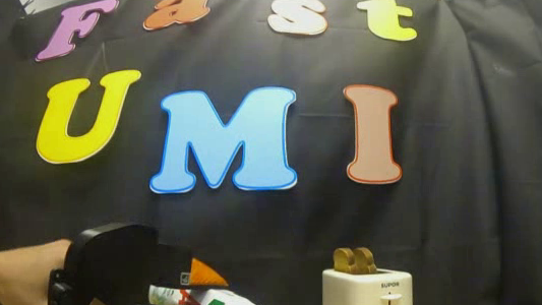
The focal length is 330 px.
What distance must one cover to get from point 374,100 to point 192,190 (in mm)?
573

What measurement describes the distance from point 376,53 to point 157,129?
72.2 cm

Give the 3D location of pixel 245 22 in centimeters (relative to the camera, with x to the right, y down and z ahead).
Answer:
(-10.4, -52.3, 106.4)

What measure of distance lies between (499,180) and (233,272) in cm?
71.2

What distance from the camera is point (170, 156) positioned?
32.05 inches

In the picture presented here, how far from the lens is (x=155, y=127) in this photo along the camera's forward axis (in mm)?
854

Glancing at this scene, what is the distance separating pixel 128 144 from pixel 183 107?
18.7cm

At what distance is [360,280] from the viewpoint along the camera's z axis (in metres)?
0.478

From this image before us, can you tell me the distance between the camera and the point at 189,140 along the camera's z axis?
83.3 centimetres

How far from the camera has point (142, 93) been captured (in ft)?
2.978

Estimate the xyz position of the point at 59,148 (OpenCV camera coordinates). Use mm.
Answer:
(-615, -56, 807)

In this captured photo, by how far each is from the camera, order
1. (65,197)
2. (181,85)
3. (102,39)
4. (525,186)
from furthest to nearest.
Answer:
(102,39) > (181,85) > (65,197) > (525,186)

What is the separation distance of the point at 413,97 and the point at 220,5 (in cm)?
79.3

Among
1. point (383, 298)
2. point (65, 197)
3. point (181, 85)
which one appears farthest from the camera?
point (181, 85)

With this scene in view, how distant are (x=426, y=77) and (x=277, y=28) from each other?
522 millimetres

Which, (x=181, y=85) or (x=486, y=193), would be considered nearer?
(x=486, y=193)

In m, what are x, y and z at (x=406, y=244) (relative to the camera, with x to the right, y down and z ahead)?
(0.344, 0.257, 0.738)

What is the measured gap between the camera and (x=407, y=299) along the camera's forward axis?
45.7 cm

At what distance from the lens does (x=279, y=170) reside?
800mm

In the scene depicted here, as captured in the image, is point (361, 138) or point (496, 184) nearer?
point (496, 184)

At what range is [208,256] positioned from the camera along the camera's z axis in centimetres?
72.6

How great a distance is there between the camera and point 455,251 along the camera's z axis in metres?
0.673
